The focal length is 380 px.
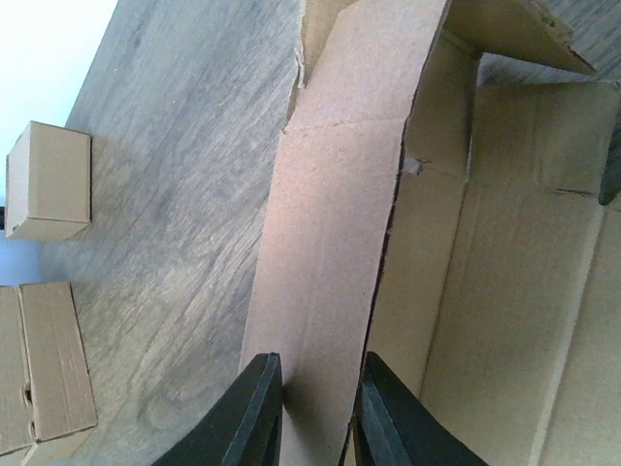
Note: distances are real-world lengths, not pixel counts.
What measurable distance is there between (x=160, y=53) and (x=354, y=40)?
0.328 meters

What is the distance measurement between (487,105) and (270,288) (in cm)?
11.9

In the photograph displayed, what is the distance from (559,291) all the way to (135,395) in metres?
0.350

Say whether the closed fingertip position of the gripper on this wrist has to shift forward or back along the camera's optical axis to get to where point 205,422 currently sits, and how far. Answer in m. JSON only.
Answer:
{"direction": "back", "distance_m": 0.036}

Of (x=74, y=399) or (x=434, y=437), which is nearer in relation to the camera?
(x=434, y=437)

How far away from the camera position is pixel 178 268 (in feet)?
1.018

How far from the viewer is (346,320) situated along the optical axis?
7.9 cm

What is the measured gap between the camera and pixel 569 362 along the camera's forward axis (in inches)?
5.33

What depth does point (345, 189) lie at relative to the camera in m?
0.084

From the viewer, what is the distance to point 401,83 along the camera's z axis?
77 millimetres

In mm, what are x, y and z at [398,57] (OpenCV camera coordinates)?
(18, -38, 81)

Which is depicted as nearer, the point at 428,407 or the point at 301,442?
the point at 301,442

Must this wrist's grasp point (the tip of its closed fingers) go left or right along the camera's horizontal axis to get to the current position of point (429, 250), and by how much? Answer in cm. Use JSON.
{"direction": "right", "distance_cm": 4.6}

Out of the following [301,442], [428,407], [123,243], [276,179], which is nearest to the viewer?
[301,442]

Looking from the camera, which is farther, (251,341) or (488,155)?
(488,155)

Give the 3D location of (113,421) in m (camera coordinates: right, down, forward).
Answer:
(-0.199, 0.183, 0.371)

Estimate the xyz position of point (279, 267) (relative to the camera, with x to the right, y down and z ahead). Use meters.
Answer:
(-0.009, 0.008, 0.104)

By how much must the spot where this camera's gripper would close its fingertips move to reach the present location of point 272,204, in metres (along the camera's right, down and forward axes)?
(-0.013, -0.044, 0.017)

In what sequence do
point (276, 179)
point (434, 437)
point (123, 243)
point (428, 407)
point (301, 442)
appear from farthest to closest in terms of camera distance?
point (123, 243) → point (428, 407) → point (276, 179) → point (301, 442) → point (434, 437)

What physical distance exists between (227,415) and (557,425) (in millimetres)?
133

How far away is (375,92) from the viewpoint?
3.25 inches

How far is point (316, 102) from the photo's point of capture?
101mm

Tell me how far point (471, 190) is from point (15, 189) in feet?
1.616

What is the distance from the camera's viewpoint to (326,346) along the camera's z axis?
0.274 ft

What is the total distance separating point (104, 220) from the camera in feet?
1.369

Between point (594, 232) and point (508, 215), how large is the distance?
29mm

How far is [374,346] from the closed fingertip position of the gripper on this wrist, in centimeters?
5.3
